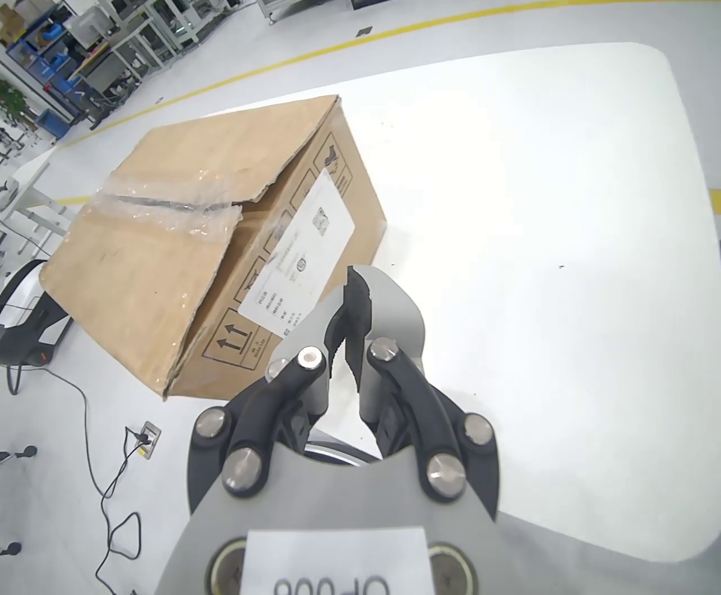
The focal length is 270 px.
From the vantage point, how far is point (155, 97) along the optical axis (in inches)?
132.50

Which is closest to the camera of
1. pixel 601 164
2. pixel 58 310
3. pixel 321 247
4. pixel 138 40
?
pixel 321 247

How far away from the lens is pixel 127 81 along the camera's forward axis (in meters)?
4.046

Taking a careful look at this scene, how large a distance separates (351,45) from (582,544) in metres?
2.719

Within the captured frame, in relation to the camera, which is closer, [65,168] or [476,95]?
[476,95]

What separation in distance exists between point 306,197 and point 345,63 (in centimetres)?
227.6

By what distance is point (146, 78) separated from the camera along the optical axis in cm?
409.6

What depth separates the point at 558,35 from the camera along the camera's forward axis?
1.258 metres

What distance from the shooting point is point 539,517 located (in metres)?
0.175

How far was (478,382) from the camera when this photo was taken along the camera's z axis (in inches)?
9.02

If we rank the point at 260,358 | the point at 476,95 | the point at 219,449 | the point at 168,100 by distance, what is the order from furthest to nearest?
the point at 168,100, the point at 476,95, the point at 260,358, the point at 219,449

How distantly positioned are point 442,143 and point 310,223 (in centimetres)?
26.4

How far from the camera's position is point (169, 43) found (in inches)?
148.15

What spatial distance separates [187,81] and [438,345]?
4.345 meters

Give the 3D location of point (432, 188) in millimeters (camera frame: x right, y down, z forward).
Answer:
(105, -123, 338)

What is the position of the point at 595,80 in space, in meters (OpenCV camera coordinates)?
(0.324, -0.268, 0.312)

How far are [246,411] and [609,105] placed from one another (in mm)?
481

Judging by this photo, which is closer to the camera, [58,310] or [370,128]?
[370,128]

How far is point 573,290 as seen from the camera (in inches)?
9.08

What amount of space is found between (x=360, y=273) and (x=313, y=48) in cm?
291.0

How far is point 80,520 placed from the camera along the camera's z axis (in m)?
1.024

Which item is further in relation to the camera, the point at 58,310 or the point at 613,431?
the point at 58,310

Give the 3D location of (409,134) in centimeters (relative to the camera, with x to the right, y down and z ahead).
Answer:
(9.0, -22.5, 39.5)
